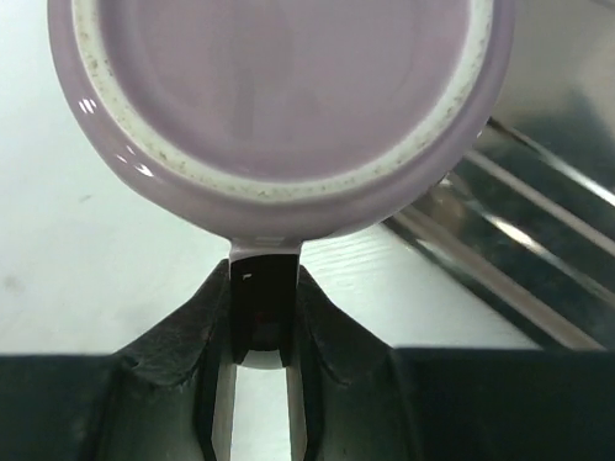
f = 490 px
ok so point [388, 302] and point [309, 131], which one is further away from the camera in this shot
Use a full sentence.
Comparing point [388, 302] with point [309, 131], the object at greater depth is point [388, 302].
What's the distance to point [462, 247] from the camera position (inches)? No need to be exact. Use a full sentence.
From where the picture was taken, point [462, 247] is about 11 inches away.
Distance, point [388, 302] to point [242, 149] (inches)? No need to be exact. Use a full sentence.
The segment joining point [388, 302] and point [242, 149] has a length of 9 inches.
What's the camera depth reading for point [242, 149] (inches)? No need to be exact. Use a full sentence.
From where the picture was taken, point [242, 149] is about 4 inches away.
What distance is point [388, 133] from the camera at (inches)? No need to be exact. Use a full sentence.
From where the picture was taken, point [388, 133] is about 4 inches away.
